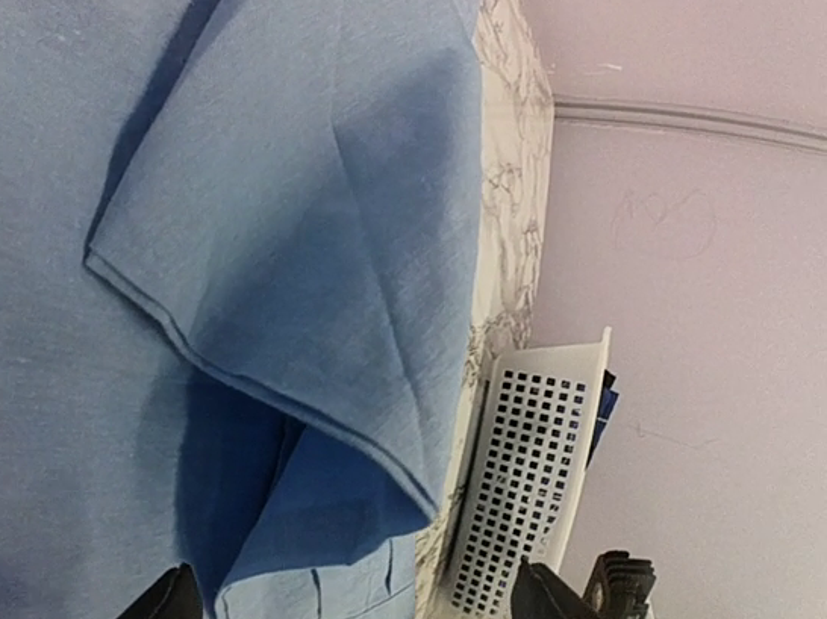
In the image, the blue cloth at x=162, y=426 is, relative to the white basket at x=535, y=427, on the left.
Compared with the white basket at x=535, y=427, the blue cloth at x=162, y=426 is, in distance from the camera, closer.
